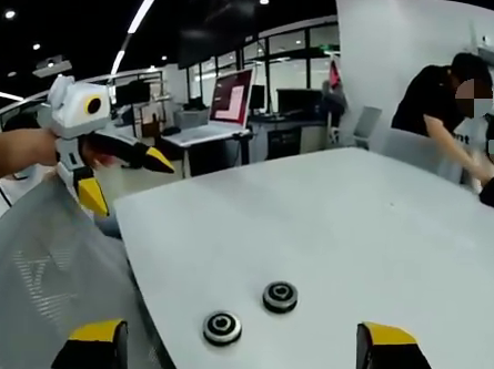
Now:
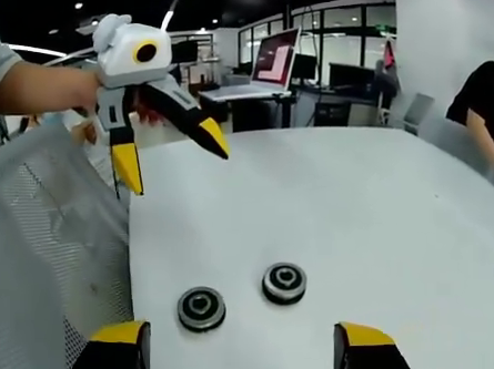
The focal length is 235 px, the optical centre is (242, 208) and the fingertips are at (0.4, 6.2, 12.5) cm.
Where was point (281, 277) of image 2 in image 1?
[277, 292]
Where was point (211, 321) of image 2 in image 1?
[233, 336]
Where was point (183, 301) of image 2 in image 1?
[207, 323]
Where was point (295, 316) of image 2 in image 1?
[295, 322]
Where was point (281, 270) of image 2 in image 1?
[276, 287]
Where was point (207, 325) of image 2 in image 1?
[229, 339]
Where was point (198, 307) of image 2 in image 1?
[220, 326]
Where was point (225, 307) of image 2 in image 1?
[241, 323]
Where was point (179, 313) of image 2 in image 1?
[204, 331]
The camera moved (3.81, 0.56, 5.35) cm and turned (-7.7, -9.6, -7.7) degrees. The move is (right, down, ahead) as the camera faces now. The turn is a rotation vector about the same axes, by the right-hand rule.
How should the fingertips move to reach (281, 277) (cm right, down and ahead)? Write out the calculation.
Match in image 1: (277, 292)
Lens distortion: small
With the camera's turn undone = (277, 292) rotated by (7.7, 9.6, 7.7) degrees = (307, 267)
Shift in x = 307 − 281 = 26 px
Pixels from centre = 307 − 242 = 65 px
Depth = (focal length × move right − pixels from centre × move ahead) ÷ shift = (235 × 3.81 − 65 × 5.35) ÷ 26 = (895.35 − 347.75) ÷ 26 = 547.6 ÷ 26 = 21.1 cm
Right of the camera ≈ 3.6 cm
Down from the camera ≈ 6.4 cm
Offset = (right, down, depth) − fingertips = (3.6, 6.4, 21.1) − (0.4, 6.2, 12.5) = (3.2, 0.2, 8.6) cm
Between the fingers? no
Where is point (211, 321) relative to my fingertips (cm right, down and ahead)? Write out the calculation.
Match in image 1: (233, 336)
Lens distortion: large, but it has little effect on this depth
With the camera's turn undone = (233, 336) rotated by (7.7, 9.6, 7.7) degrees = (258, 298)
Shift in x = 258 − 211 = 47 px
Pixels from centre = 258 − 242 = 16 px
Depth = (focal length × move right − pixels from centre × move ahead) ÷ shift = (235 × 3.81 − 16 × 5.35) ÷ 47 = (895.35 − 85.6) ÷ 47 = 809.75 ÷ 47 = 17.2 cm
Right of the camera ≈ -2.5 cm
Down from the camera ≈ 9.1 cm
Offset = (right, down, depth) − fingertips = (-2.5, 9.1, 17.2) − (0.4, 6.2, 12.5) = (-2.9, 2.9, 4.7) cm
Between the fingers? no
